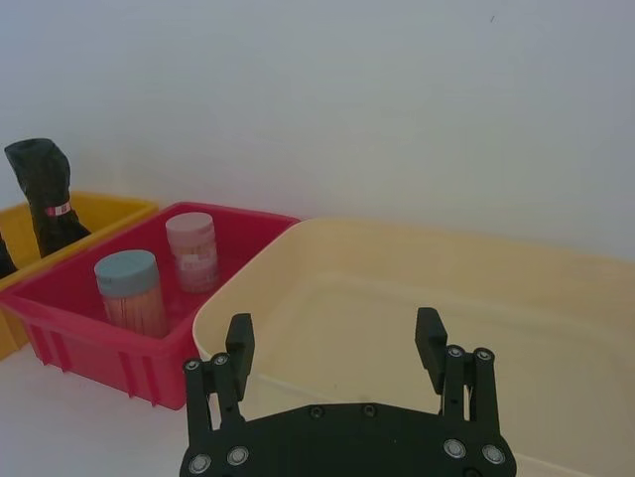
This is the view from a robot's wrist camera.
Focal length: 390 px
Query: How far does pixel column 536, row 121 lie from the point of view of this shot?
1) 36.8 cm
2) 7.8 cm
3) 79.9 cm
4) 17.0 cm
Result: 1)
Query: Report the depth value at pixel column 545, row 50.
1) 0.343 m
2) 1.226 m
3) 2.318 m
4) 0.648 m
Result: 1)
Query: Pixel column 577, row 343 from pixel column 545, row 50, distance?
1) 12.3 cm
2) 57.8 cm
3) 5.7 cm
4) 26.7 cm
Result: 4)
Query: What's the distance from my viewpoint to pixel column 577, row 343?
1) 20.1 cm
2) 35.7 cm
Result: 2)
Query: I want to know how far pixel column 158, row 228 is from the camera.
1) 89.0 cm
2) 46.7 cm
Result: 2)
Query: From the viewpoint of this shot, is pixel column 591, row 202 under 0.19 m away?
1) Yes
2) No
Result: 2)
